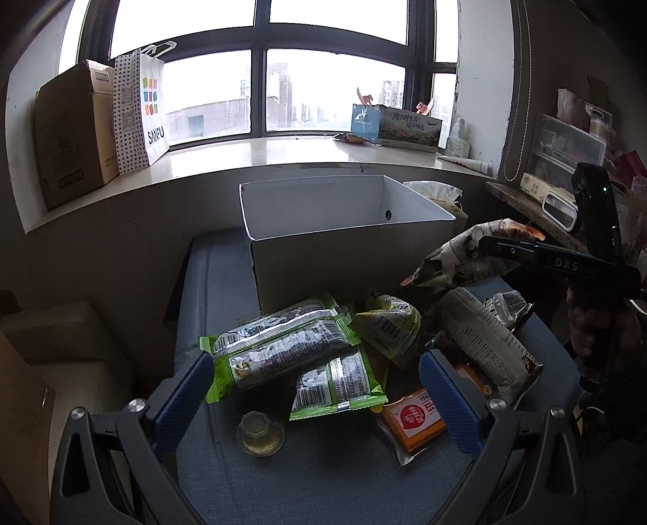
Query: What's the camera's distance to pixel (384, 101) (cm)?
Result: 93.1cm
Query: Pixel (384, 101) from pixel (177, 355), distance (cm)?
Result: 125.4cm
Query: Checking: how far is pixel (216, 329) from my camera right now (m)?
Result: 0.297m
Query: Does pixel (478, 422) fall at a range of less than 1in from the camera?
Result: No
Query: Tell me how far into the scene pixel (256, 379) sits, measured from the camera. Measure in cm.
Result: 20.1cm
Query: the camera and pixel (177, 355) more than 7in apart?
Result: Yes
